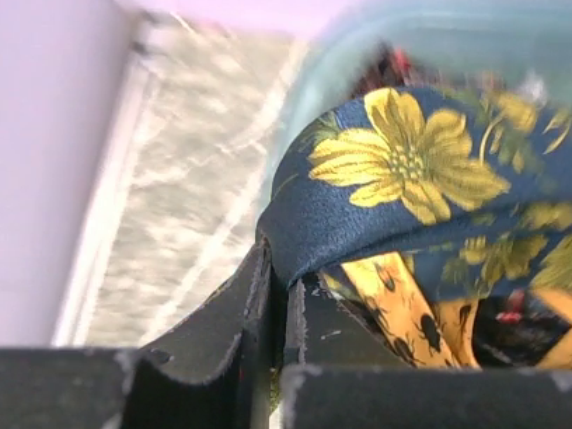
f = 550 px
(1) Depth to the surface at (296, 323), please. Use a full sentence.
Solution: The depth of the surface at (296, 323) is 92 mm.
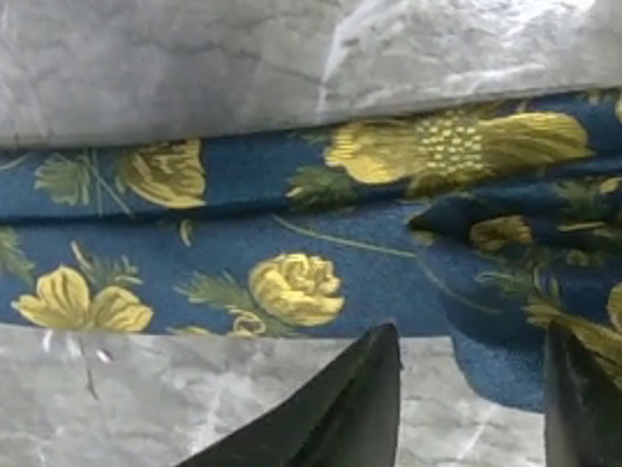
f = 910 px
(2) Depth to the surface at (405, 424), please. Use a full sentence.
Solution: The depth of the surface at (405, 424) is 229 mm.
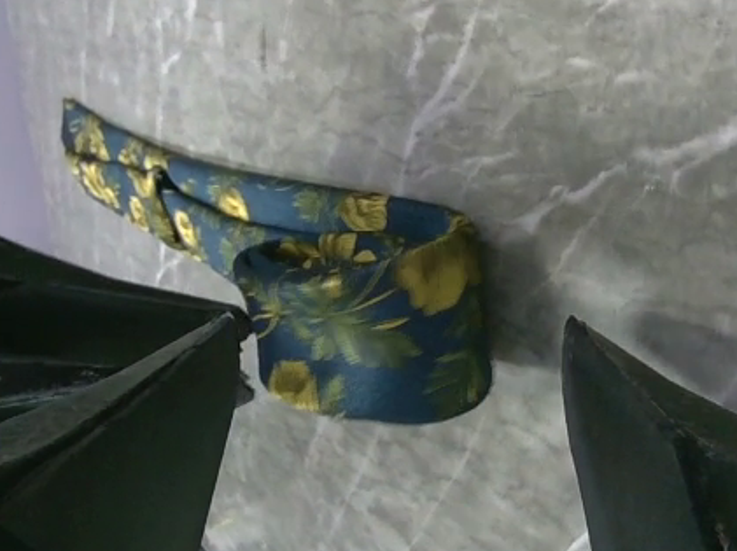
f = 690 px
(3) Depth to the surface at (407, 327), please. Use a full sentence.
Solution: The depth of the surface at (407, 327) is 160 mm.
